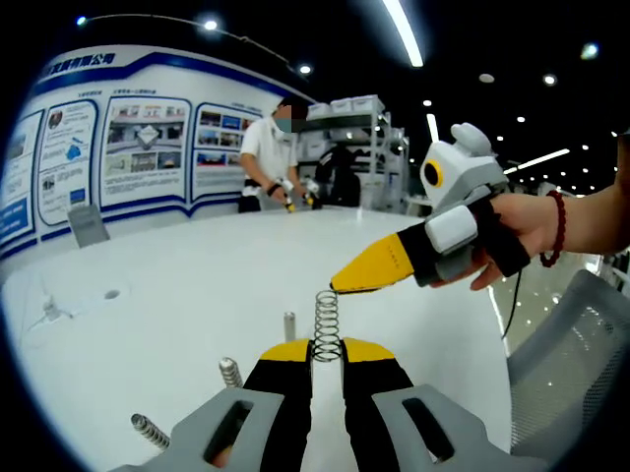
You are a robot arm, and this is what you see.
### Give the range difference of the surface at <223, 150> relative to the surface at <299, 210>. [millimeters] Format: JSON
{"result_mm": 675}

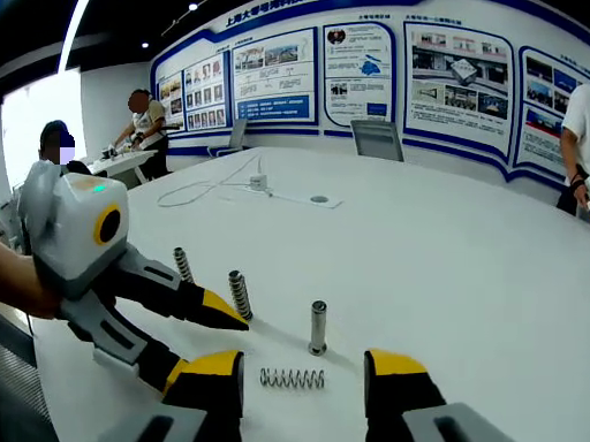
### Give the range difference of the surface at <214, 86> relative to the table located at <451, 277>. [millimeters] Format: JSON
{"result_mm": 2566}

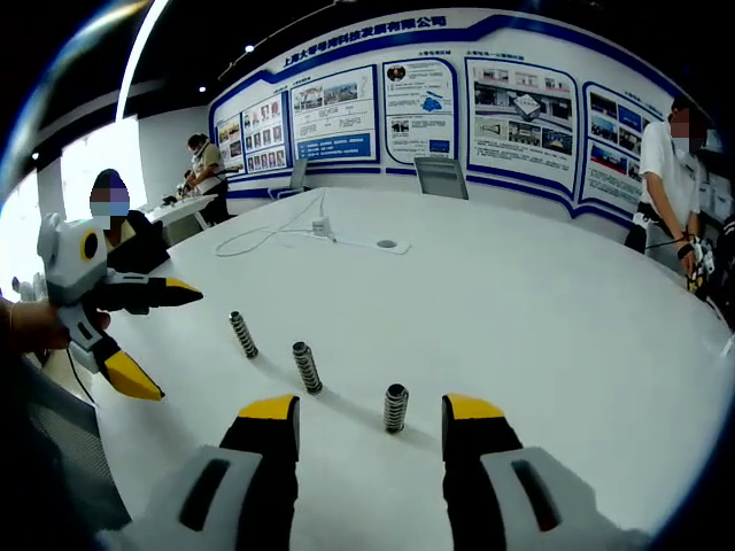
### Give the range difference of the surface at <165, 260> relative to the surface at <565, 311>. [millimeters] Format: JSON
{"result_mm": 237}

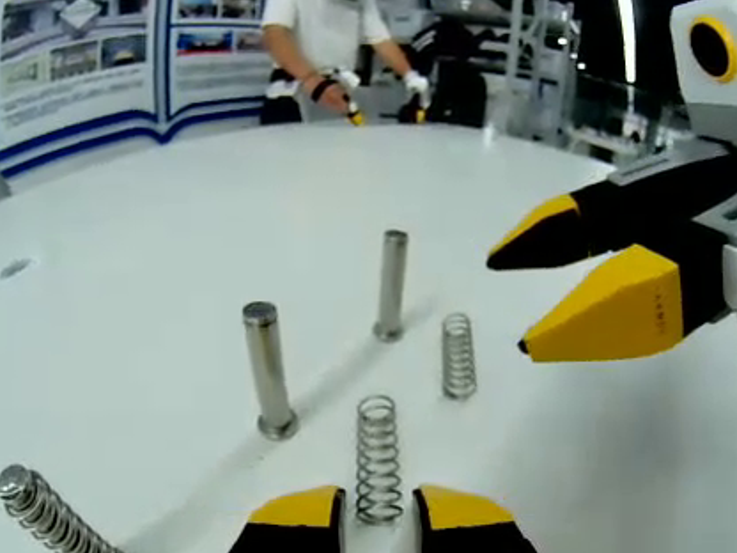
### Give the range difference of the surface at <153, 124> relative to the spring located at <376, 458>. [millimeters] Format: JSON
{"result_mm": 1647}

